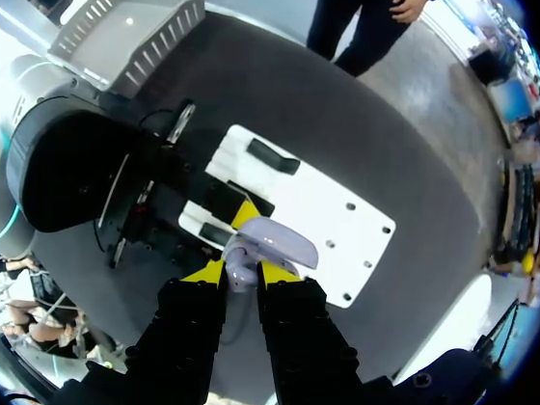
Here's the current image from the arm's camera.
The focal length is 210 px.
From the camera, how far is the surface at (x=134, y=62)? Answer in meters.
0.182 m.

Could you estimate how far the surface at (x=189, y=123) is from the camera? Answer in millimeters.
252 mm.

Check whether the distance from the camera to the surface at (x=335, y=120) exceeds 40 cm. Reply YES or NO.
NO.

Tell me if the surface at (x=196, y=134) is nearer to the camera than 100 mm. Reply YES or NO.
NO.

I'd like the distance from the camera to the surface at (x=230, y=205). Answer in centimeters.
11.8 cm.

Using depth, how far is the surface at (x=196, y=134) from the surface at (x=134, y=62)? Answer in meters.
0.146 m.

